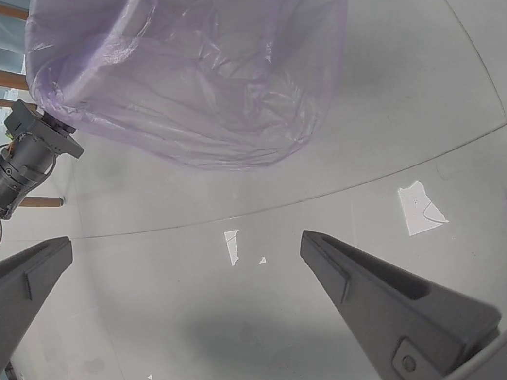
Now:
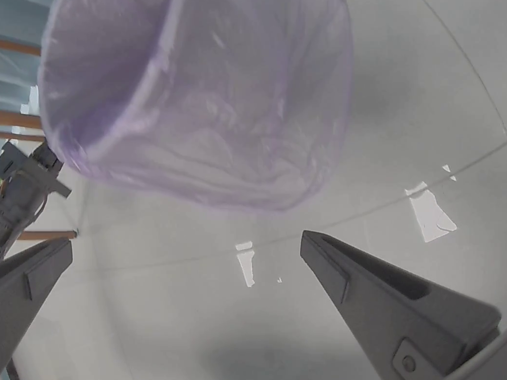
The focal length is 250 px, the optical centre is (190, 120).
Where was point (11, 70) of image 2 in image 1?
[4, 35]
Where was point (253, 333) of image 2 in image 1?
[234, 307]
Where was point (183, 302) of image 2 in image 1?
[166, 272]
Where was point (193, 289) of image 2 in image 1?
[176, 259]
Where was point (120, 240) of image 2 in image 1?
[105, 208]
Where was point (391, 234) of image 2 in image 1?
[380, 210]
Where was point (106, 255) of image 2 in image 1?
[92, 223]
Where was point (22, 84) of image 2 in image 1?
[14, 51]
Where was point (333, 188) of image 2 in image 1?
[322, 159]
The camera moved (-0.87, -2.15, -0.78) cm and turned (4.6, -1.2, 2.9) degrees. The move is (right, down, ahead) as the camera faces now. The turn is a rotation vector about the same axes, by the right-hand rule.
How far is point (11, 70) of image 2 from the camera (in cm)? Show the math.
Same point in image 1: (4, 35)
Lens distortion: too large to triangulate
Depth by eye ≈ 84.9 cm
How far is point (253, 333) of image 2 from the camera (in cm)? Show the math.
Same point in image 1: (234, 307)
Lens distortion: too large to triangulate
Depth by eye ≈ 28.7 cm
